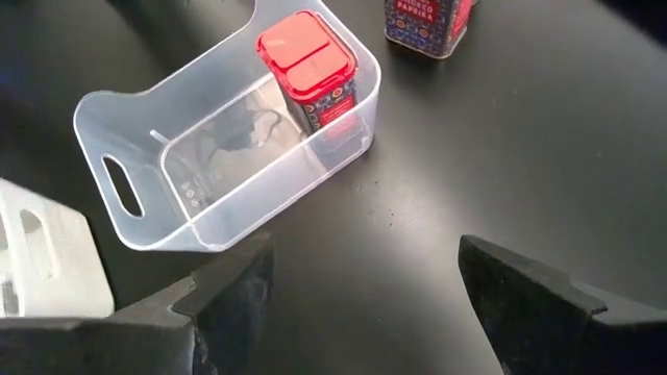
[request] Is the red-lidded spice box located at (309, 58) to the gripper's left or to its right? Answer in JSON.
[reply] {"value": "left"}
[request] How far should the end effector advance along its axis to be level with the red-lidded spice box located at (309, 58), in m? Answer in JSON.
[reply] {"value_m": 0.136}
